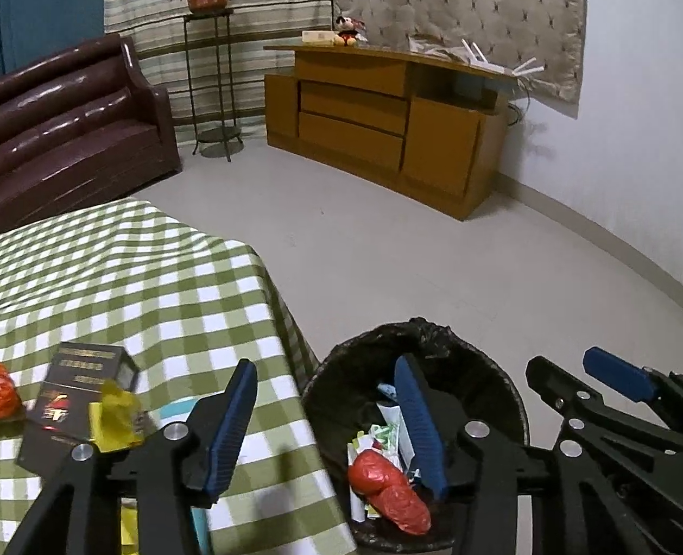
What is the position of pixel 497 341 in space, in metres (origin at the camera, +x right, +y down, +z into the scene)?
(0.470, 0.190, 0.916)

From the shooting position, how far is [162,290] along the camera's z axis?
213 mm

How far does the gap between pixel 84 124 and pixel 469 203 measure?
7.001 feet

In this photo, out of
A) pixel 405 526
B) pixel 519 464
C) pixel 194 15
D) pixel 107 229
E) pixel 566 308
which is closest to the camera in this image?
pixel 519 464

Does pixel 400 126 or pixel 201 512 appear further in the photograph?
pixel 400 126

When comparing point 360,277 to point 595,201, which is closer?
point 360,277

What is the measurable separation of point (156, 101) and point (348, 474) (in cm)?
183.9

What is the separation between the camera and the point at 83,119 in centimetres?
135.5

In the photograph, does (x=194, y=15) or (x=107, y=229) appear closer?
(x=107, y=229)

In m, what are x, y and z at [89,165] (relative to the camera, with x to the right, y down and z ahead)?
(-1.237, -0.564, 1.241)

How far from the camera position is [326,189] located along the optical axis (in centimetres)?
156.0

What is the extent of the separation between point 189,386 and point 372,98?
148.8 centimetres

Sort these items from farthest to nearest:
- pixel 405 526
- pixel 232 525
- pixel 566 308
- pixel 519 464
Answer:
1. pixel 566 308
2. pixel 405 526
3. pixel 232 525
4. pixel 519 464

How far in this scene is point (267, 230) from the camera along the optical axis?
129.1 cm

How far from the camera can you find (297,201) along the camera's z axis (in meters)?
1.466

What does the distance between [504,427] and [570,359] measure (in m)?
0.830

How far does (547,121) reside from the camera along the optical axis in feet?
4.297

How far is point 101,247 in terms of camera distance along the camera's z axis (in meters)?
0.281

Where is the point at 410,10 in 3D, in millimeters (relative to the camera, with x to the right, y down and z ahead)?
(399, -1473, 1386)

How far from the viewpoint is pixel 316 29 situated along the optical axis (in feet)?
5.807

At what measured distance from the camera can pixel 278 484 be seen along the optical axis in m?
0.128

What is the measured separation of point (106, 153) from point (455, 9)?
192.3cm

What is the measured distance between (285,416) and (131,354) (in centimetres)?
10.6
